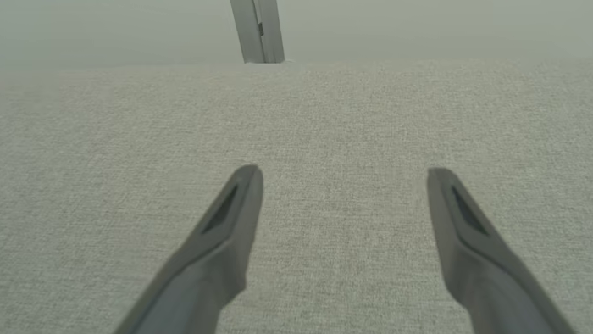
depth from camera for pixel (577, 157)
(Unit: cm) 26.0 cm
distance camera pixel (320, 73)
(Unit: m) 0.409 m
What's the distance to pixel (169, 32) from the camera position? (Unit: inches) 29.6 in
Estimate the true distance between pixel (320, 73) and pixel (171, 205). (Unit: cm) 20.9 cm
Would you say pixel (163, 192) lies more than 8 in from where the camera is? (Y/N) Y
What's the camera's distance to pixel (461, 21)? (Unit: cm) 65.7 cm
